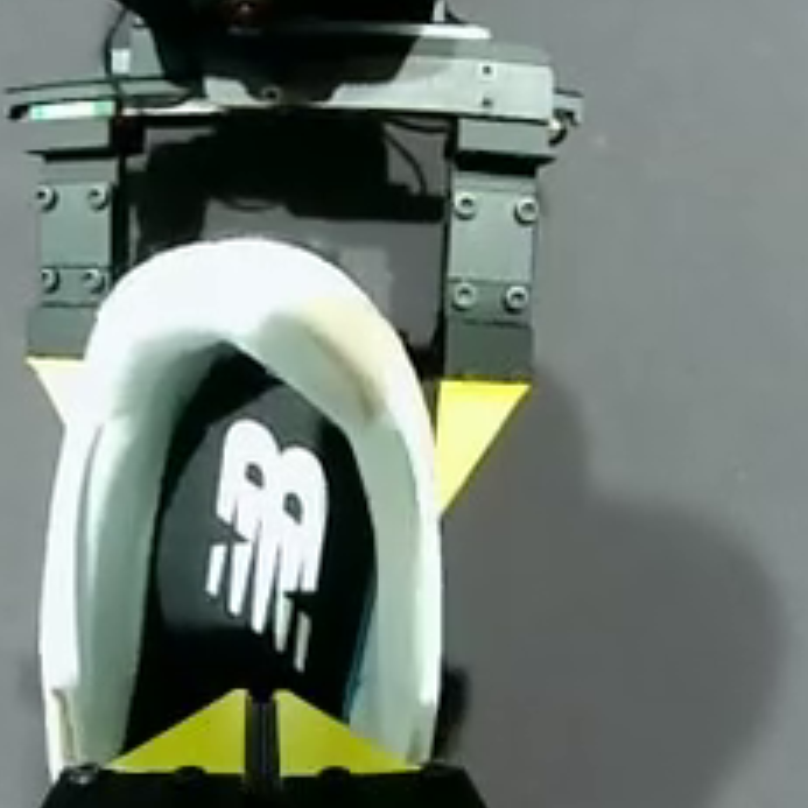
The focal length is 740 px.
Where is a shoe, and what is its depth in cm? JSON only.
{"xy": [246, 484], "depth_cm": 18.1}
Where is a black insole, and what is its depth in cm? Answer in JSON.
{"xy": [264, 550], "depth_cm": 18.0}
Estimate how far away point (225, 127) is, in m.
0.233
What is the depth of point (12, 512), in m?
0.229
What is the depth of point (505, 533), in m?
0.215
